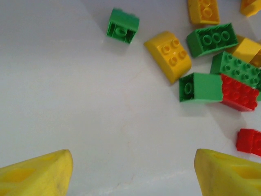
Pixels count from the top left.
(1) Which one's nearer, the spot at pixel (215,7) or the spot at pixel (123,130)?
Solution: The spot at pixel (123,130).
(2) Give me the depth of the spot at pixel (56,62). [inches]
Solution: Around 6.8 inches.
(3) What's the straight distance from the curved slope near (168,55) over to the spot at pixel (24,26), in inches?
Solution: Around 6.3 inches.
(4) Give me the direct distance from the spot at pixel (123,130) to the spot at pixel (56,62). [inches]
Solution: Around 4.1 inches.
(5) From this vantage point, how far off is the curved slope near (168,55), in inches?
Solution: Around 7.5 inches.
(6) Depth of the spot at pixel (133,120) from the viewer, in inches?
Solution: Around 7.4 inches.
